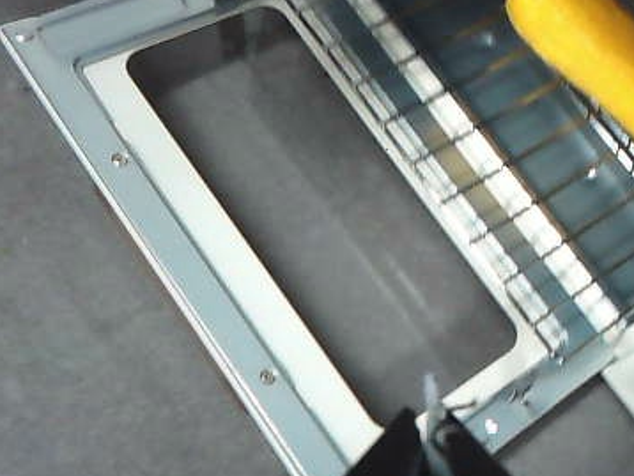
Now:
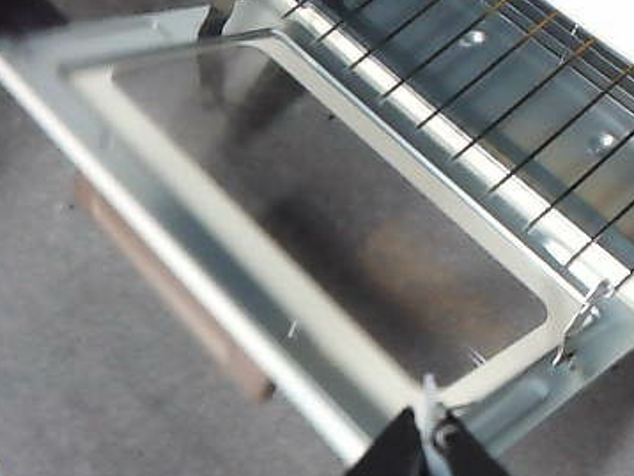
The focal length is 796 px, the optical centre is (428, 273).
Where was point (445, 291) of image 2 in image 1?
[419, 275]
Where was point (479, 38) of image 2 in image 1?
[489, 39]
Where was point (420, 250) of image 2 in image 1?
[401, 230]
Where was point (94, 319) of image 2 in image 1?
[40, 221]
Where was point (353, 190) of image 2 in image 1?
[342, 153]
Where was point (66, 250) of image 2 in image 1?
[14, 136]
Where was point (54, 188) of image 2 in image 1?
[6, 62]
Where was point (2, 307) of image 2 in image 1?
out of view
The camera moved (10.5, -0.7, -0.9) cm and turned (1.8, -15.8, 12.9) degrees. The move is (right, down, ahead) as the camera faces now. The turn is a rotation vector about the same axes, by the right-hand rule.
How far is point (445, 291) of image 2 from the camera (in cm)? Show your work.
Same point in image 1: (419, 275)
Lens distortion: small
Without the rotation = (419, 275) rotated by (-1.8, 15.8, -12.9) degrees = (645, 277)
Shift in x = 645 − 445 = 200 px
Pixels from centre = 645 − 428 = 217 px
Depth = (focal length × move right − pixels from centre × move ahead) ÷ shift = (796 × 10.5 − 217 × (-0.9)) ÷ 200 = (8358 − (-195.3)) ÷ 200 = 8553.3 ÷ 200 = 42.8 cm
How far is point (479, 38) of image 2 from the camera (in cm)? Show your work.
Same point in image 1: (489, 39)
Lens distortion: small
Without the rotation = (489, 39) rotated by (-1.8, 15.8, -12.9) degrees = (662, 21)
Shift in x = 662 − 479 = 183 px
Pixels from centre = 662 − 428 = 234 px
Depth = (focal length × move right − pixels from centre × move ahead) ÷ shift = (796 × 10.5 − 234 × (-0.9)) ÷ 183 = (8358 − (-210.6)) ÷ 183 = 8568.6 ÷ 183 = 46.8 cm
